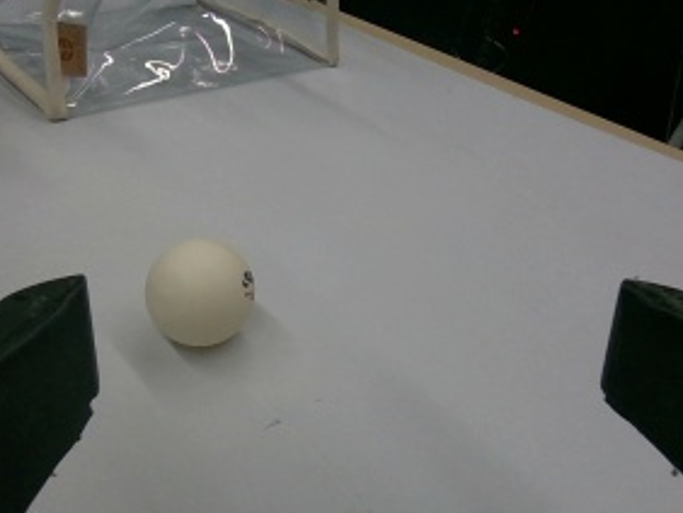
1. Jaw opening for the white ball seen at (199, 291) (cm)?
Edge to edge, the white ball seen at (199, 291) spans 3.8 cm.
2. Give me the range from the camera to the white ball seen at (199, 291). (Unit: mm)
From the lens, the white ball seen at (199, 291) is about 179 mm away.
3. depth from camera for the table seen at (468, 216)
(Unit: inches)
From the lens, the table seen at (468, 216) is about 11.8 in away.
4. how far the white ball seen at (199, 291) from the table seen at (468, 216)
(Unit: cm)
In the real scene, the white ball seen at (199, 291) and the table seen at (468, 216) are separated by 17.9 cm, point to point.
